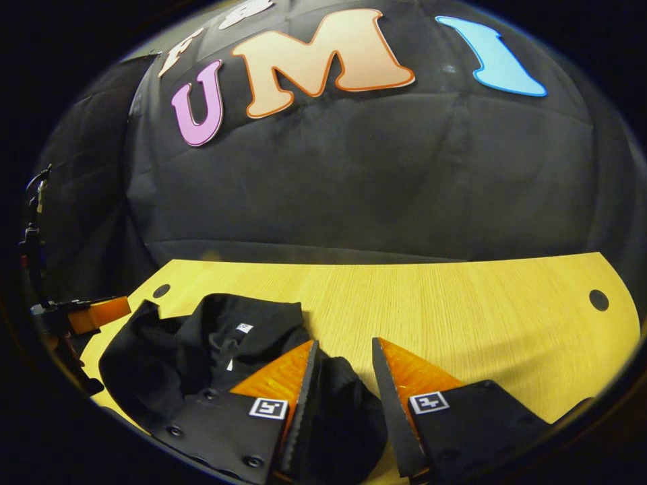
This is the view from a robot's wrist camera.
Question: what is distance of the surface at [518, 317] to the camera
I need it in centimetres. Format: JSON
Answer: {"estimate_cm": 16.9}

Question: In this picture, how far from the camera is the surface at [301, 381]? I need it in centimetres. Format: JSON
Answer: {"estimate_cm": 8.5}

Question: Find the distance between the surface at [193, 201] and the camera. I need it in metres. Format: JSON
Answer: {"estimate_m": 0.629}

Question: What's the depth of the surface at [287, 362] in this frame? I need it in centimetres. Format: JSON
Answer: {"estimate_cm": 10.7}

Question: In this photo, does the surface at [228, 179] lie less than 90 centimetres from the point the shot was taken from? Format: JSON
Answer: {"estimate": true}

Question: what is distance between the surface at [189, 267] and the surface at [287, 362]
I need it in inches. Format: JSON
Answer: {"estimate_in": 19.4}

